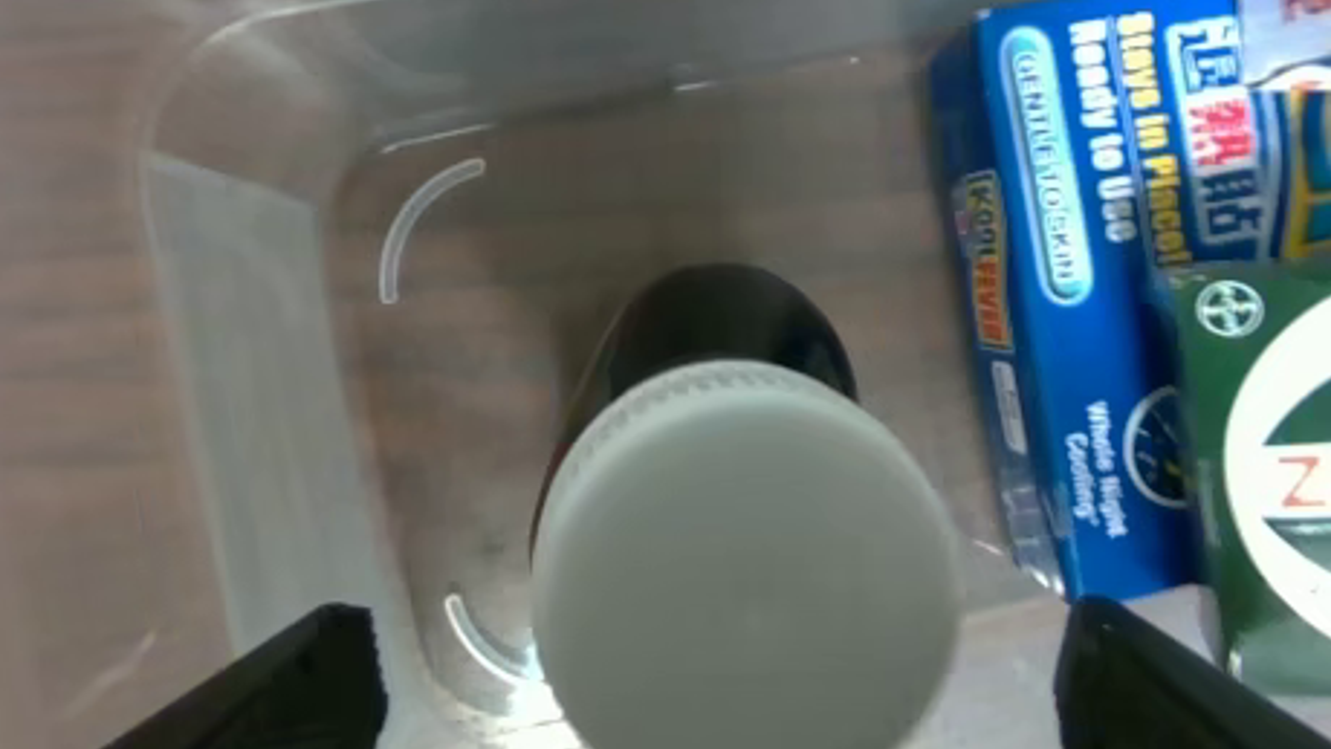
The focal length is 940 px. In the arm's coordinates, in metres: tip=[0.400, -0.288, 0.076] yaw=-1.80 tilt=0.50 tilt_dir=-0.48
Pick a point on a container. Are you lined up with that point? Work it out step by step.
Container: at (209, 400)
Where the gripper would land: (684, 648)
Gap right in the image ≈ -0.077 m
Gap up in the image ≈ 0.020 m
Image right, in the arm's axes = (cos(yaw), sin(yaw)) = (cos(-1.80), sin(-1.80)) = (-0.227, -0.974)
Image up, in the arm's axes = (-sin(yaw), cos(yaw)) = (0.974, -0.227)
Move = gap right * image right + gap up * image up = -0.077 * (-0.227, -0.974) + 0.020 * (0.974, -0.227) = (0.037, 0.070) m
Goal = tip + move = (0.400, -0.288) + (0.037, 0.070) = (0.437, -0.218) m
Length of the move = sqrt(0.037^2 + 0.070^2) = 0.079 m
Lined up (within 0.02 m)? 0.079 >= 0.02, so no
